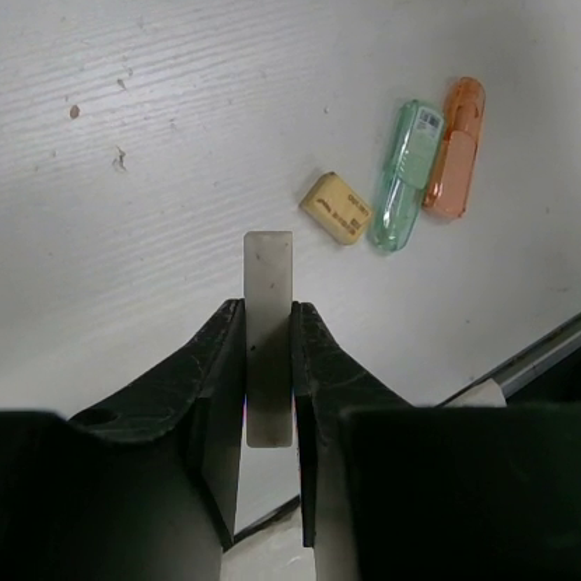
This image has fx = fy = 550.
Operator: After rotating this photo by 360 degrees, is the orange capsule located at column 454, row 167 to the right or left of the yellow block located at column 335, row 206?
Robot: right
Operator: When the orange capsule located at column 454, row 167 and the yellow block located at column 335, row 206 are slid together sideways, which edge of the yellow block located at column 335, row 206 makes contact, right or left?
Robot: right
